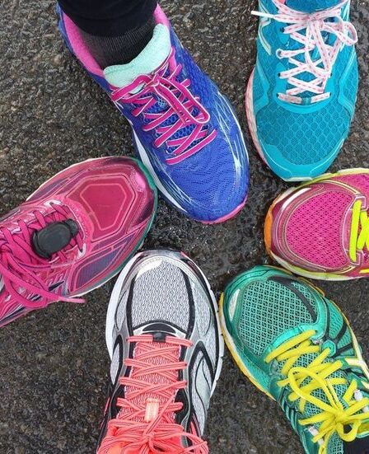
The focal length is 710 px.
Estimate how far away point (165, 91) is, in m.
0.596
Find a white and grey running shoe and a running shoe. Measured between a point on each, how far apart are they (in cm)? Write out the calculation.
White and grey running shoe: pixel (161, 356), depth ≈ 64.9 cm
Running shoe: pixel (175, 124), depth ≈ 61.9 cm
Gap across the image ≈ 20.9 cm
Depth gap = 64.9 − 61.9 = 3.0 cm
Straight-line distance = √(gap across the image² + depth gap²) = √(20.9² + 3.0²) = 21.1 cm
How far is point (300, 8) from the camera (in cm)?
60.5
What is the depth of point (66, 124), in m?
0.693
